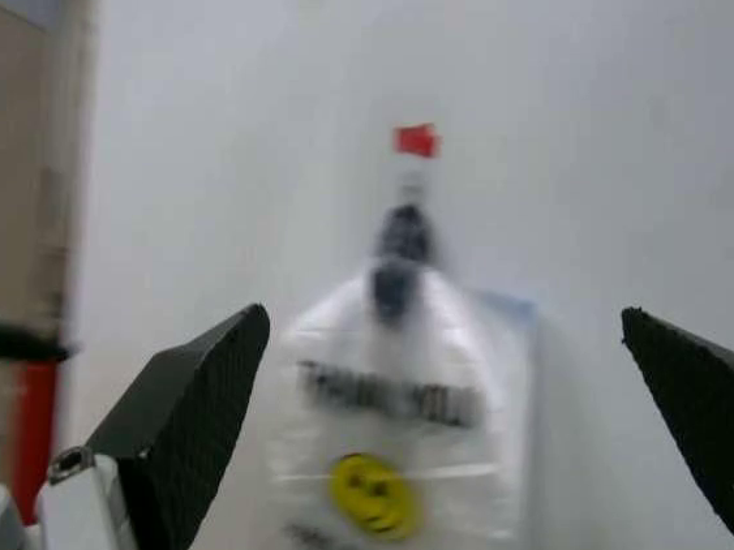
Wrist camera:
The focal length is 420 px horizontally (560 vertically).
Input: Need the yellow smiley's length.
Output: 0.113 metres
